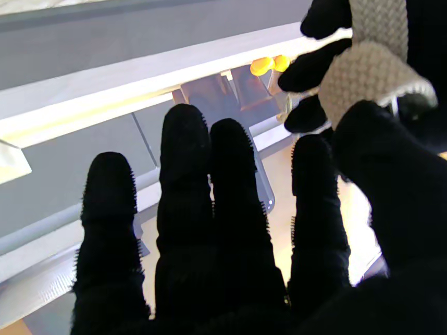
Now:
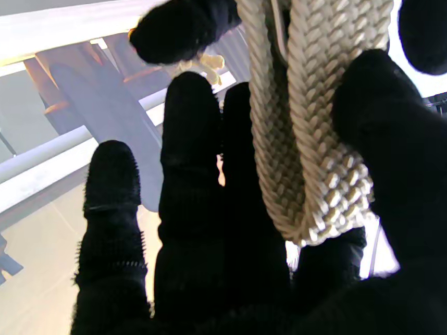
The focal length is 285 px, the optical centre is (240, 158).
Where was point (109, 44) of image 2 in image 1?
[234, 76]
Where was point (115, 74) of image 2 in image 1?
[235, 104]
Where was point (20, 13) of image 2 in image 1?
[174, 51]
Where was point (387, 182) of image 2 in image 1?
on the gripper
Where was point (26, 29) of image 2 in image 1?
[177, 64]
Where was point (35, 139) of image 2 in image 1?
hidden
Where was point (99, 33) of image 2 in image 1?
[229, 66]
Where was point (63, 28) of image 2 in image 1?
[202, 62]
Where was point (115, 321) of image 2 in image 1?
on the gripper
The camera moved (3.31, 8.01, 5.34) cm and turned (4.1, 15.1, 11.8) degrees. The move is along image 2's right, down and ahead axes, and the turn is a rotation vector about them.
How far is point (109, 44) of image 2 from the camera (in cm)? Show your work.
Match in image 1: (234, 76)
Lens distortion: small
With the camera's turn undone = (234, 76) rotated by (-4.1, -15.1, -11.8) degrees = (143, 105)
Shift in y = 105 - 44 = 61 px
Pixels from centre = 105 - 158 = -53 px
Depth = (focal length * move down - pixels from centre * move ahead) / shift = (285 * 8.01 - (-53) * 5.34) / 61 = (2282.85 - (-283.02)) / 61 = 2565.87 / 61 = 42.1 cm
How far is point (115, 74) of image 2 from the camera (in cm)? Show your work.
Match in image 1: (235, 104)
Lens distortion: small
With the camera's turn undone = (235, 104) rotated by (-4.1, -15.1, -11.8) degrees = (149, 133)
Shift in y = 133 - 74 = 59 px
Pixels from centre = 133 - 158 = -25 px
Depth = (focal length * move down - pixels from centre * move ahead) / shift = (285 * 8.01 - (-25) * 5.34) / 59 = (2282.85 - (-133.5)) / 59 = 2416.35 / 59 = 41.0 cm
